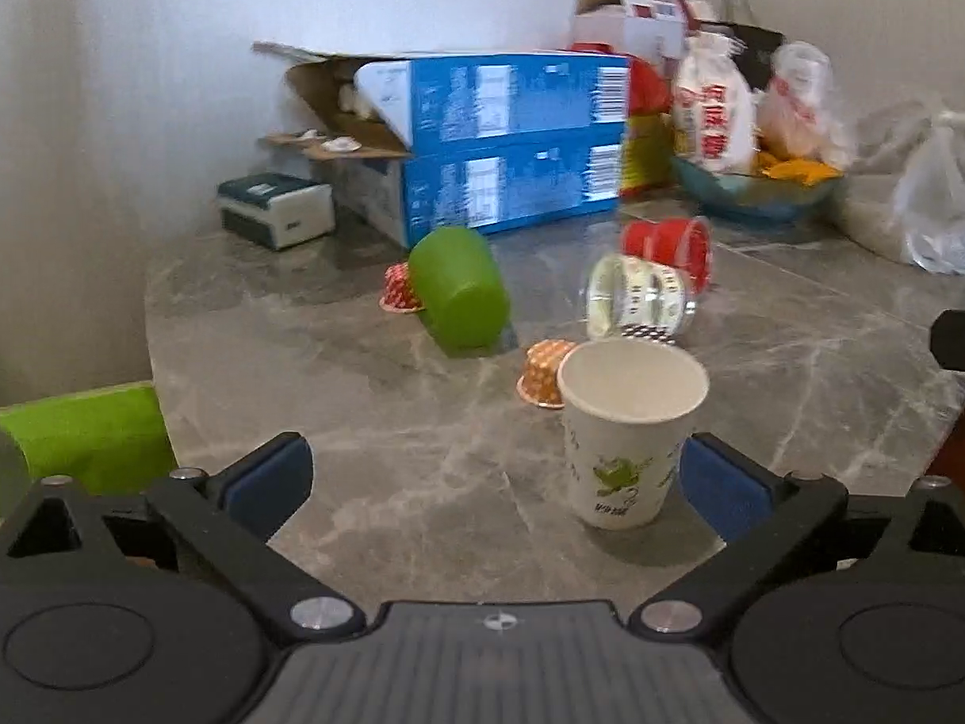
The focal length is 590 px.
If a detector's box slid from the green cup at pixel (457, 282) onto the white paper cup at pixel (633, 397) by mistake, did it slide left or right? Right.
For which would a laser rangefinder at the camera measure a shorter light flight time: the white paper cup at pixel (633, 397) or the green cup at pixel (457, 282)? The white paper cup.
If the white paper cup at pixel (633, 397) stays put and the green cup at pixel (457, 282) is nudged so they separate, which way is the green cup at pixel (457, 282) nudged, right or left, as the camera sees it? Left.
